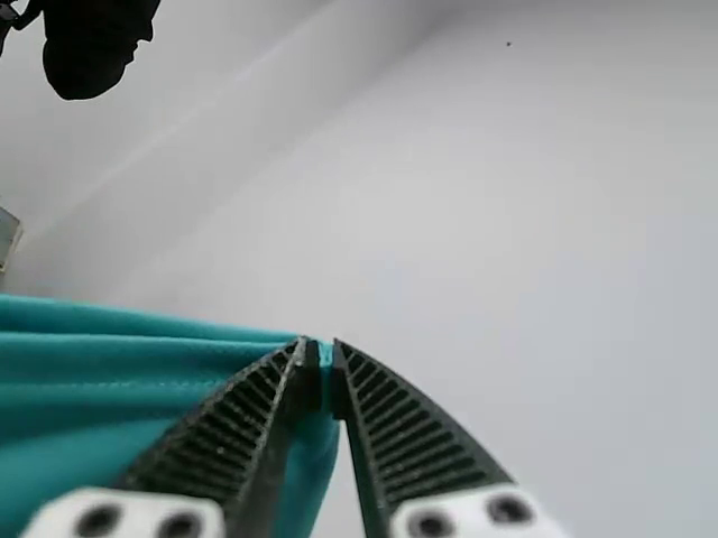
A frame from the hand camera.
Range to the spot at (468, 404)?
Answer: 38.1 centimeters
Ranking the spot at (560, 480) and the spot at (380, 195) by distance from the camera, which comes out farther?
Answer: The spot at (380, 195)
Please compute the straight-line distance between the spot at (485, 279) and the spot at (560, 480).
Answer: 17.6 centimeters
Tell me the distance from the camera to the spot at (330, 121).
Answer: 78.0 centimeters
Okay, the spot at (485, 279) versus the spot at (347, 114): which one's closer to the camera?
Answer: The spot at (485, 279)
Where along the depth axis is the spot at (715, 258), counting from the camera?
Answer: 35.0 centimeters
